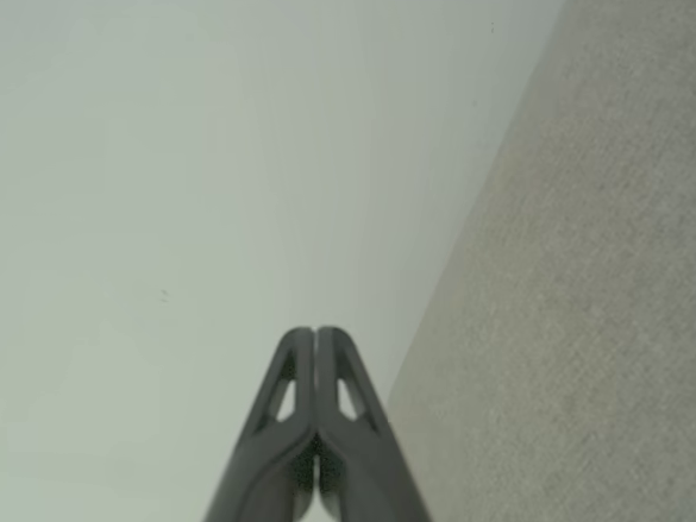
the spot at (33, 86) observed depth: 53.5 centimetres.
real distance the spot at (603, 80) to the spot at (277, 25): 36.5 centimetres.
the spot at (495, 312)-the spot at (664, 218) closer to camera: The spot at (664, 218).
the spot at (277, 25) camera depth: 56.4 centimetres.
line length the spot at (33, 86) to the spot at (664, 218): 53.8 centimetres.
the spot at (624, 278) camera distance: 23.1 centimetres.
